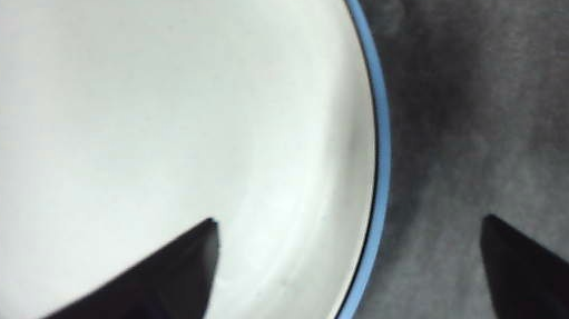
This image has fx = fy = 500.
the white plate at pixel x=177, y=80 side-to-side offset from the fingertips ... 6.4 centimetres left.
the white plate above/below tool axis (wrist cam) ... 1.6 centimetres up.
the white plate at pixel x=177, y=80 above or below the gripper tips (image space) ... Above.
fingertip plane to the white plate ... 7.3 centimetres.
